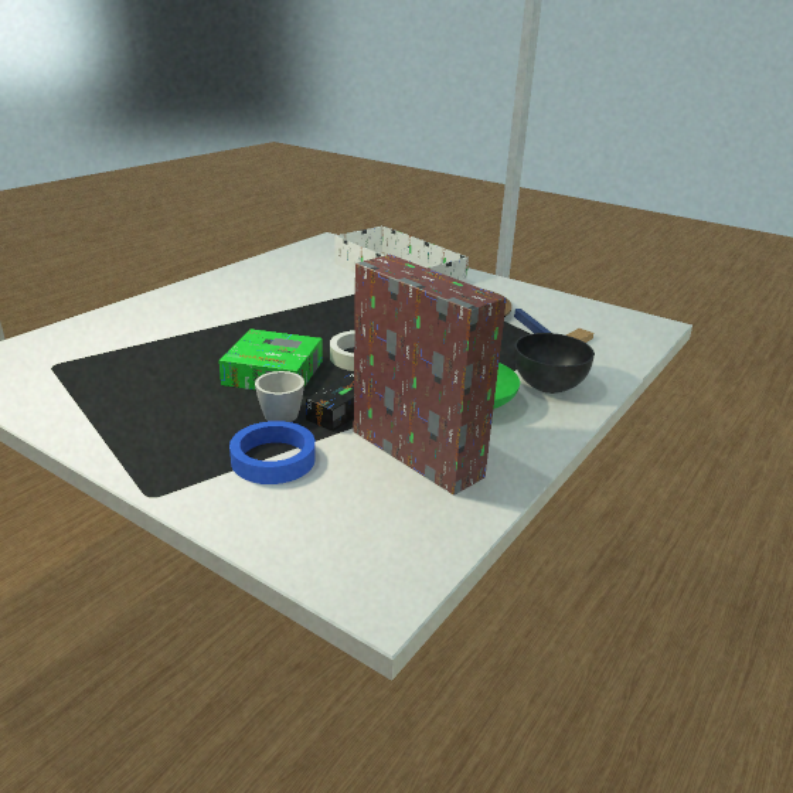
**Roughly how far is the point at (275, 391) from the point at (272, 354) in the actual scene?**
8.0 cm.

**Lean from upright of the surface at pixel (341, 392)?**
89 deg.

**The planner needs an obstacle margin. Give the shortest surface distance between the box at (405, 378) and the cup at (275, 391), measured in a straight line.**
7.2 cm.

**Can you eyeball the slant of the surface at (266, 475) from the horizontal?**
90 deg.

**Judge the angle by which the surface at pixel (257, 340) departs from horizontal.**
0 deg.

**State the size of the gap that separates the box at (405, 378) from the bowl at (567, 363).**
19.1 cm.

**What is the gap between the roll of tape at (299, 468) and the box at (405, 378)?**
6.5 cm.

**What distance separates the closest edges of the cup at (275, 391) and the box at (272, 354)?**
2.4 cm.

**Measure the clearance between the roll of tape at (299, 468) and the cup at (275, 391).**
2.6 cm.

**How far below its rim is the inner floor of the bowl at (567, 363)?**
5.7 cm.

